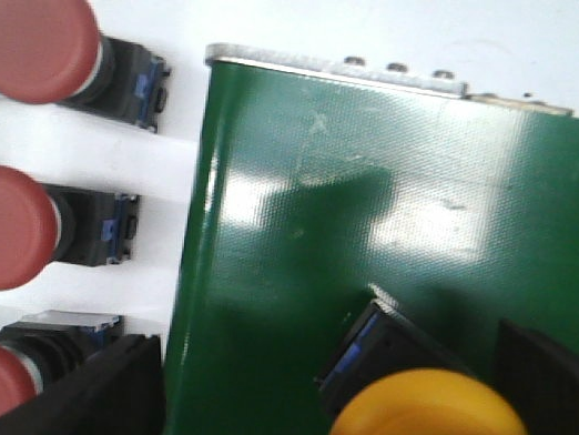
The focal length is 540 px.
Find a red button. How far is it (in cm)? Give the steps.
Pixel: (13, 222)
Opposite edges: (14, 169), (14, 286)
Size in the image = 286 − 169 = 117 px
True size ≈ 3.5 cm
Depth = focal length × true size ÷ size in the image = 540 × 3.5 ÷ 117 = 16.2 cm
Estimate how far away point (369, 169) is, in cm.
16.6
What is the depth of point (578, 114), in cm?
23.4
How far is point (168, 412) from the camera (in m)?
0.172
